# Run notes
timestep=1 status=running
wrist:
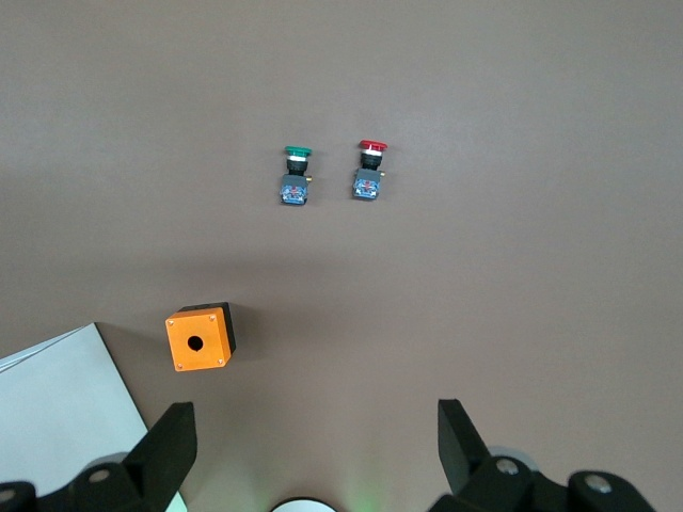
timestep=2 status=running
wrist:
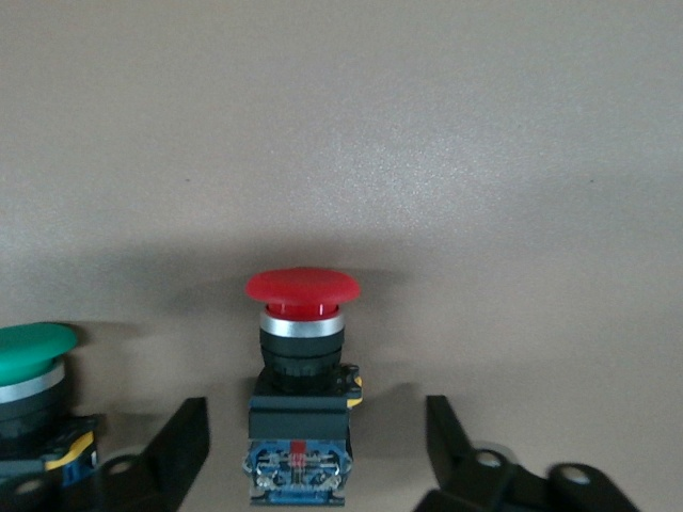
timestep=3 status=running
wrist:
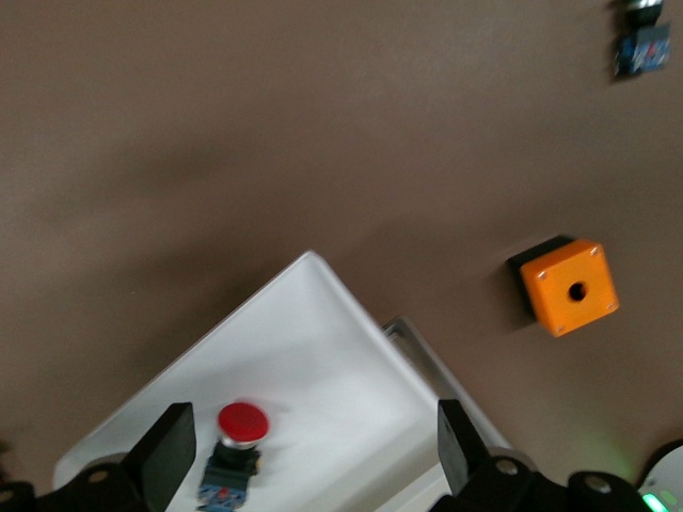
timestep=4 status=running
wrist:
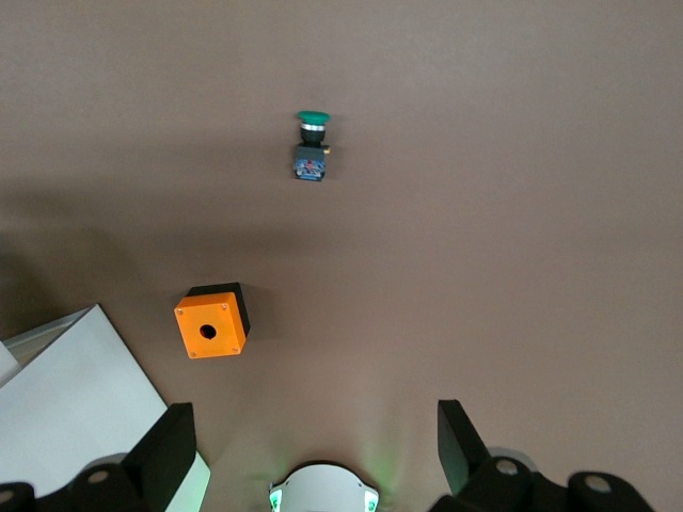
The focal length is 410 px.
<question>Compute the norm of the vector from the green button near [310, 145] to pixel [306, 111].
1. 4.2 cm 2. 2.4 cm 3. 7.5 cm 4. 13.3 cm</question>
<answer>1</answer>
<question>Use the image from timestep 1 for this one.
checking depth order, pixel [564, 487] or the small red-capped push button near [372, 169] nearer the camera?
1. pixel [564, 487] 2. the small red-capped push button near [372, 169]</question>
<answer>1</answer>
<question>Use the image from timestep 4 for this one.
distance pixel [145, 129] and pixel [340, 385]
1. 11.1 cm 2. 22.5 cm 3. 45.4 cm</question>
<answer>3</answer>
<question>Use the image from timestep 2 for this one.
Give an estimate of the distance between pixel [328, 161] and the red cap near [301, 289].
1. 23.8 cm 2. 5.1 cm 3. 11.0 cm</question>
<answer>2</answer>
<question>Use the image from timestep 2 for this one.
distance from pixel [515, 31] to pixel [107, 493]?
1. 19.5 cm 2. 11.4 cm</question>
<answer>1</answer>
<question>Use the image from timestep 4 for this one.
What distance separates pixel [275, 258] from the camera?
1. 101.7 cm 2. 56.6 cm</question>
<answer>2</answer>
